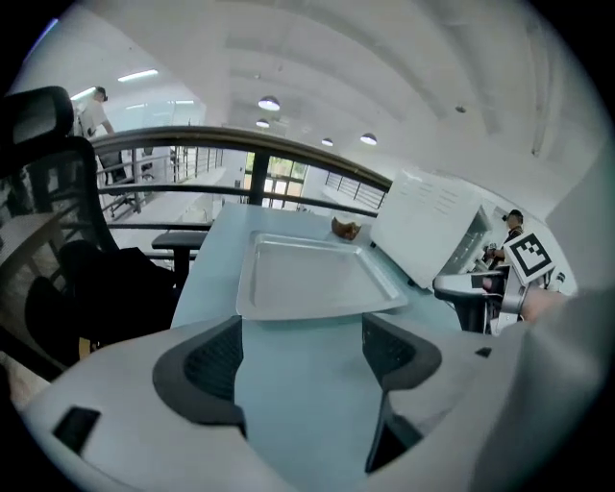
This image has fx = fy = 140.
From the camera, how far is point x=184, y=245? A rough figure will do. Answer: 15 inches
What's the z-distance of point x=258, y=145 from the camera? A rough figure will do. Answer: 18 inches
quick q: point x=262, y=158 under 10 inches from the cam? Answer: no
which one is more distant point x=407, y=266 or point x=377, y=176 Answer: point x=377, y=176
